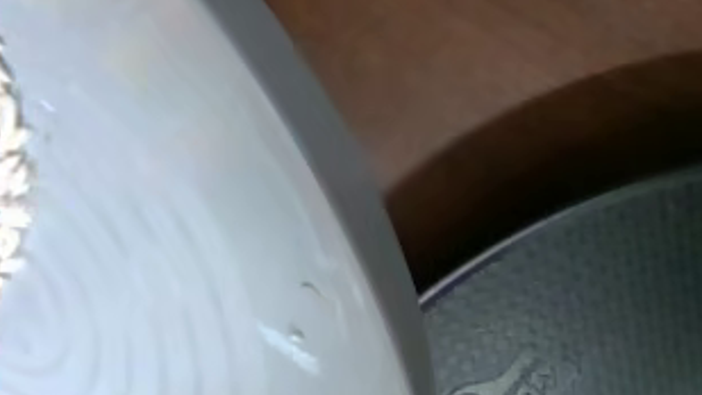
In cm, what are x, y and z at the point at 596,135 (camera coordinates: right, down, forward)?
(7.9, -2.0, 22.8)

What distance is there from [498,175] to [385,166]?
0.037 meters

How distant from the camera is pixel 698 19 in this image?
21.3 centimetres

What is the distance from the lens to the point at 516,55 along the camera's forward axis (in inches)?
8.50

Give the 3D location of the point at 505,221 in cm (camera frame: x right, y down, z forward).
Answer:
(5.1, 0.8, 24.0)

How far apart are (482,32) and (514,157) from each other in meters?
0.042

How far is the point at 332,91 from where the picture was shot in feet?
0.717

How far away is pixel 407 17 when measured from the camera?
0.210m

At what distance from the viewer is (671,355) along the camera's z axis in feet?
0.863

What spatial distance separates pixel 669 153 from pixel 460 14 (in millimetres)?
85

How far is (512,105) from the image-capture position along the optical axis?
22.3 centimetres

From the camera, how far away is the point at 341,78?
8.53 inches

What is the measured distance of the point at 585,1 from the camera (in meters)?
0.210

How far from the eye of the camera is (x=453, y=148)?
0.747 feet

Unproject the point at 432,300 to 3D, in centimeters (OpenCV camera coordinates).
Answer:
(2.7, 3.4, 24.0)
